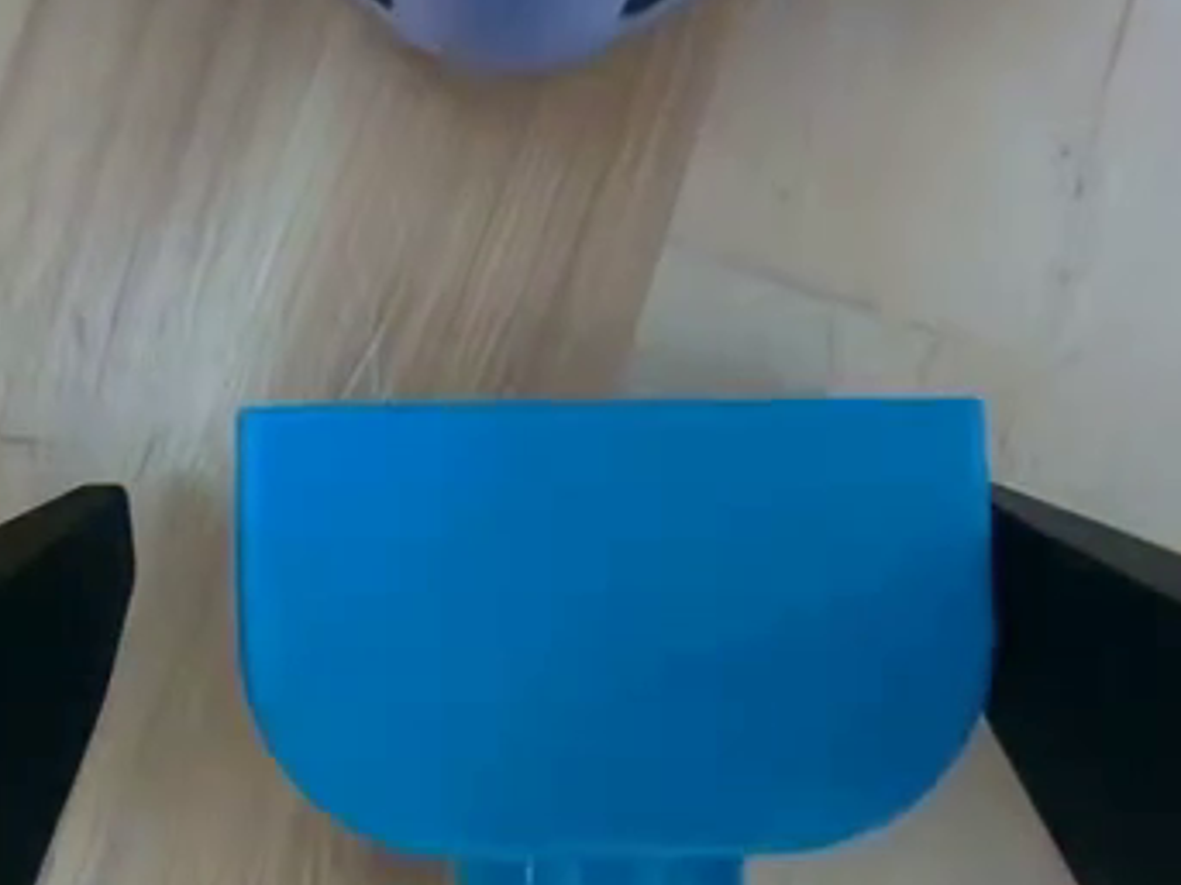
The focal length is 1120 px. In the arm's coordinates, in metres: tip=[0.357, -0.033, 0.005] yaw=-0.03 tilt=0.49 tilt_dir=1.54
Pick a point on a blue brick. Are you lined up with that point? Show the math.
Blue brick: pixel (604, 614)
Going straight down, the gripper lands at: (550, 535)
Gap right in the picture ≈ 0.003 m
Gap up in the picture ≈ -0.006 m
Picture right, in the arm's axes = (cos(yaw), sin(yaw)) = (cos(-0.03), sin(-0.03)) = (1.000, -0.030)
Picture up, in the arm's axes = (-sin(yaw), cos(yaw)) = (0.030, 1.000)
Move = gap right × picture right + gap up × picture up = 0.003 × (1.000, -0.030) + (-0.006) × (0.030, 1.000) = (0.003, -0.006) m
Target = tip + move = (0.357, -0.033) + (0.003, -0.006) = (0.360, -0.039) m
Distance to move = √(0.003² + (-0.006)²) = 0.007 m
Lined up (within 0.02 m)? 0.007 < 0.02, so yes
